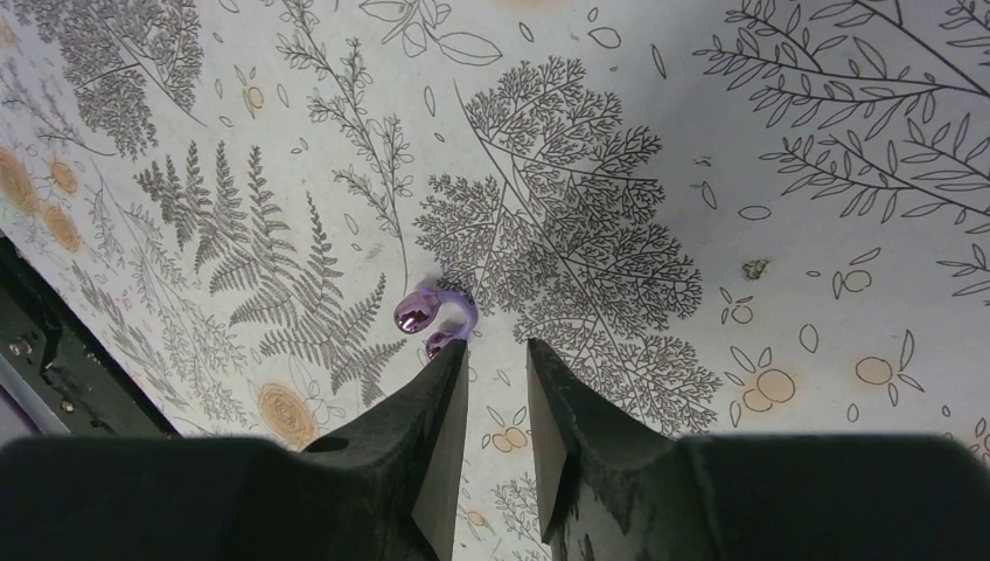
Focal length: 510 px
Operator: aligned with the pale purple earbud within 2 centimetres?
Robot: No.
